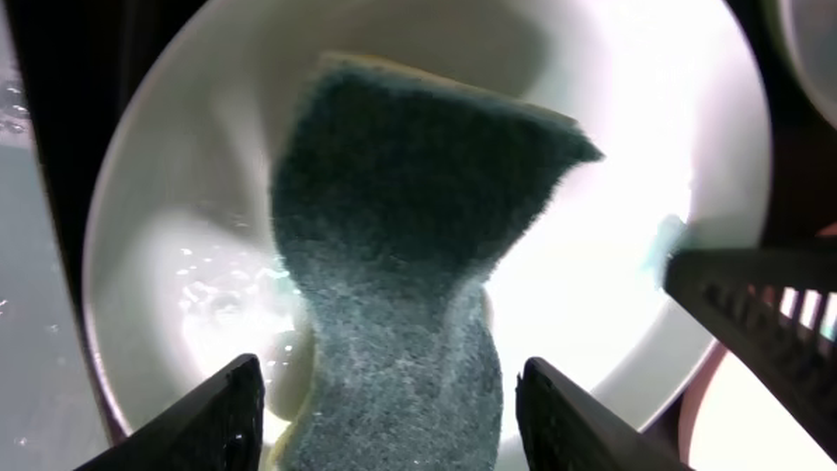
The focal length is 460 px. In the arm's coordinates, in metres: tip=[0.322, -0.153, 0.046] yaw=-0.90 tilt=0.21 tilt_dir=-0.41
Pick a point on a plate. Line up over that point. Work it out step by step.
Plate: at (607, 42)
Going straight down, the gripper lands at: (376, 345)
Error right in the picture ≈ 0.068 m
Error up in the picture ≈ 0.068 m
Picture right, in the arm's axes = (cos(yaw), sin(yaw)) = (cos(-0.90), sin(-0.90)) = (0.622, -0.783)
Picture up, in the arm's axes = (-sin(yaw), cos(yaw)) = (0.783, 0.622)
Move = error right · picture right + error up · picture up = 0.068 · (0.622, -0.783) + 0.068 · (0.783, 0.622) = (0.096, -0.011) m
Target = tip + move = (0.322, -0.153) + (0.096, -0.011) = (0.418, -0.164) m
Distance to move = √(0.096² + (-0.011)²) = 0.097 m
Lined up already (within 0.02 m)? 0.097 ≥ 0.02, so no
